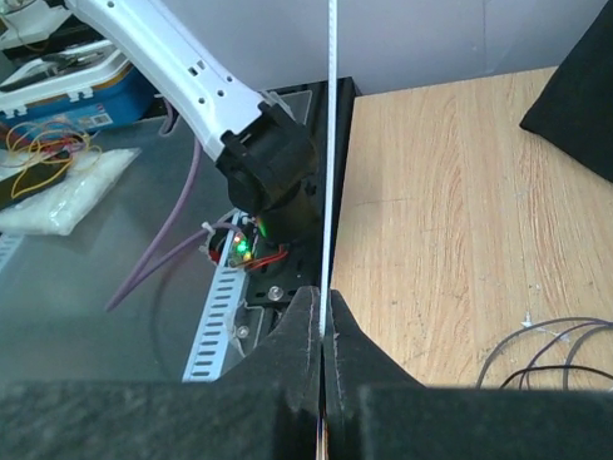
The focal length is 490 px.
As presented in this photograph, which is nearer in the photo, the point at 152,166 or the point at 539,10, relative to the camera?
the point at 539,10

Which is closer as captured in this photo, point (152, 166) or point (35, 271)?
point (35, 271)

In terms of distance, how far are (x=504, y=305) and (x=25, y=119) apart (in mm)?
789

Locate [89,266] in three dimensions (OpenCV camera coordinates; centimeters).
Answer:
(-26.6, 4.5, 62.0)

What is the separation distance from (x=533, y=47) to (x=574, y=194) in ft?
0.976

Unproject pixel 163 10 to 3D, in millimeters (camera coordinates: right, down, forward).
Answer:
(-120, -185, 424)

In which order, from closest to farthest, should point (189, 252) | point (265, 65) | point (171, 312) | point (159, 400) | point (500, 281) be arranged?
1. point (159, 400)
2. point (500, 281)
3. point (171, 312)
4. point (189, 252)
5. point (265, 65)

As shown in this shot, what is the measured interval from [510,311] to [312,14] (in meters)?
0.497

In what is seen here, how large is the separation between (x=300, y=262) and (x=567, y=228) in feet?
0.865

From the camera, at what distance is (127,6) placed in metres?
0.409

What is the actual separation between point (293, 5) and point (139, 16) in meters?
0.334

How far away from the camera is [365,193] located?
22.33 inches

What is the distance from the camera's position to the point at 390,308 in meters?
0.453

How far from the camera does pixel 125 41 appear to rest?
0.418 m

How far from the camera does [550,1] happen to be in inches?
24.48

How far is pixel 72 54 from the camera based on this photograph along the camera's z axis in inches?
33.87

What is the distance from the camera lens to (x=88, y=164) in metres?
0.744

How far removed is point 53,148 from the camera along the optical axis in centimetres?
81.9

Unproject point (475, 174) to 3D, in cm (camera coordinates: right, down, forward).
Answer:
(18.9, -6.1, 53.5)

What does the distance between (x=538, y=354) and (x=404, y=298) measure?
0.126 m

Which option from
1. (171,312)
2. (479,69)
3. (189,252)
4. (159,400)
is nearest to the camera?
(159,400)

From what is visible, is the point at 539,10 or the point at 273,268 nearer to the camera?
the point at 273,268

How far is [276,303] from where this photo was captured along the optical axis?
482 millimetres
